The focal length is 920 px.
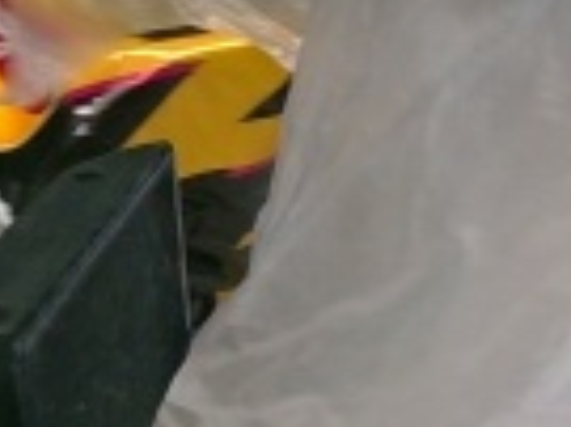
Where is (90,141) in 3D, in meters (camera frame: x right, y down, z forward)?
(-0.045, -0.018, 0.227)

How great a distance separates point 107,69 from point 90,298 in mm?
153

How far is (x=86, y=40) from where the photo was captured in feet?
0.771

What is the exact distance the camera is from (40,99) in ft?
0.759

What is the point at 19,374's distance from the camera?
70 millimetres

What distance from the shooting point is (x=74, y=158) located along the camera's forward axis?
22.8 centimetres

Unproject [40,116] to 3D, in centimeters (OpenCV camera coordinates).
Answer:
(-5.8, -2.4, 23.0)

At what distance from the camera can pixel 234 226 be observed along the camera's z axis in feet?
0.802

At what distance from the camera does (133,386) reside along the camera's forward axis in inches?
3.58

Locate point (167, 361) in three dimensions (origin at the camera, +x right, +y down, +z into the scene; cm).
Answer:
(-1.2, 1.5, 9.9)

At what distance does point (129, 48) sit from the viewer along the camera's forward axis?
0.749ft

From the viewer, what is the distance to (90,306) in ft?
0.263

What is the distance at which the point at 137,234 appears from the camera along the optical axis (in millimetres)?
89
